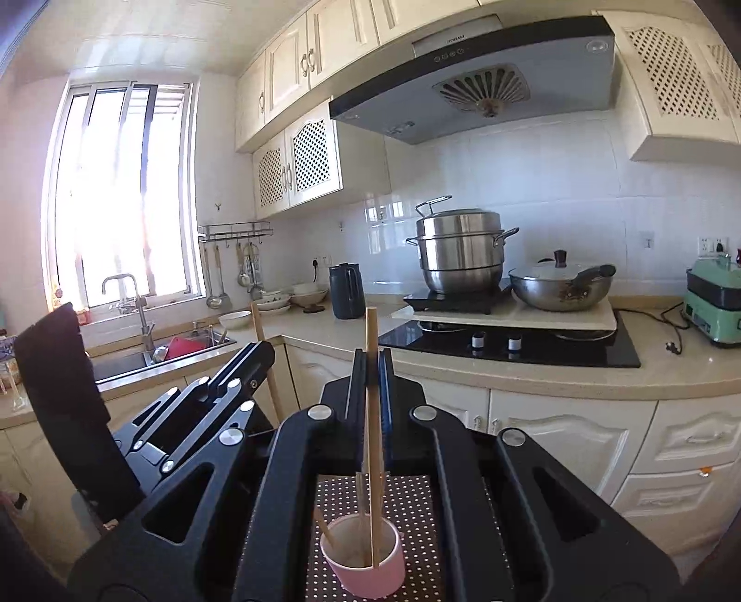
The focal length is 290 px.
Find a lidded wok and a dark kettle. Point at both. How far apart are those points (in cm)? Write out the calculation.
Lidded wok: at (561, 287), depth ≈ 57.1 cm
Dark kettle: at (345, 292), depth ≈ 120.6 cm
Gap across the image ≈ 56.0 cm
Depth gap = 120.6 - 57.1 = 63.5 cm
Straight-line distance = √(gap across the image² + depth gap²) = √(56.0² + 63.5²) = 84.7 cm
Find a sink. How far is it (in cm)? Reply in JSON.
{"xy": [162, 352], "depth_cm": 88.5}
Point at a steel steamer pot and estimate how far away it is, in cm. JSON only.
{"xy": [459, 250], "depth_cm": 78.3}
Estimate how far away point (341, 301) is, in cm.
121.8
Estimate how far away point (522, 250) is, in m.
0.997
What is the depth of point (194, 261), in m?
1.351
